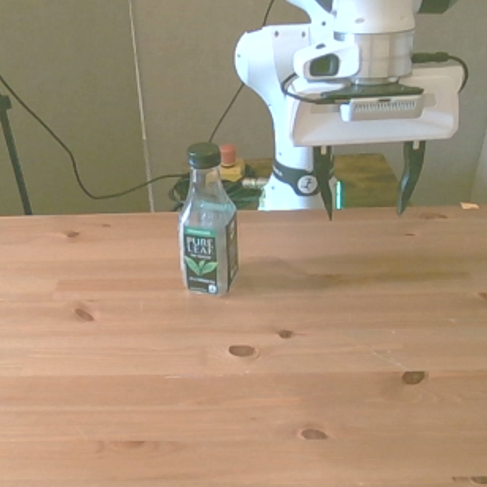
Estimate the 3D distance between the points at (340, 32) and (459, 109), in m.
0.159
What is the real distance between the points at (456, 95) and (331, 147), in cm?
14.5
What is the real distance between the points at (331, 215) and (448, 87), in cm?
19.4
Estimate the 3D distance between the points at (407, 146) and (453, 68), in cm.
9.5
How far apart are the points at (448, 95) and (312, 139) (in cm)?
15.5
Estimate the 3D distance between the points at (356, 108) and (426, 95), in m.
0.077
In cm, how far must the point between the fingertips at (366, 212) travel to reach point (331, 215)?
4.6
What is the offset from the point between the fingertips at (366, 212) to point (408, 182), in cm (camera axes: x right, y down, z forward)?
4.3, -3.4, -3.1
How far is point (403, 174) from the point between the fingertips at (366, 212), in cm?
6.6
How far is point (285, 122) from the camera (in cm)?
69.9
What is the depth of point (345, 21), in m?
0.646
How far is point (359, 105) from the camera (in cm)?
69.2
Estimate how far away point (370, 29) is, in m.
0.630
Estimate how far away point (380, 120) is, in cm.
69.7
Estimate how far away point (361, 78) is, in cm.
65.5
